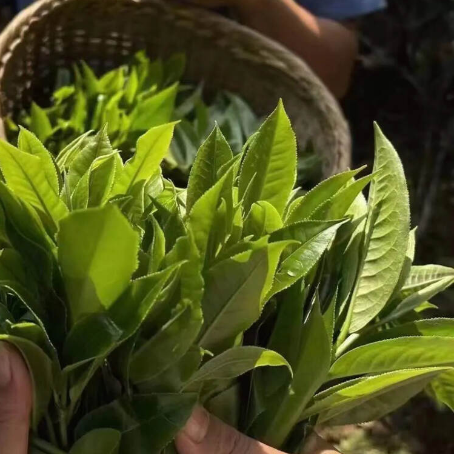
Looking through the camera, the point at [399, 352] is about 42.0 centimetres away.
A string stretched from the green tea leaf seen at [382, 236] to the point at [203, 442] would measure 11.1 centimetres.
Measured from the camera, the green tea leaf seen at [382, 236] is 45.2 centimetres away.
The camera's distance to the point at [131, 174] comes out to 43.4 centimetres.
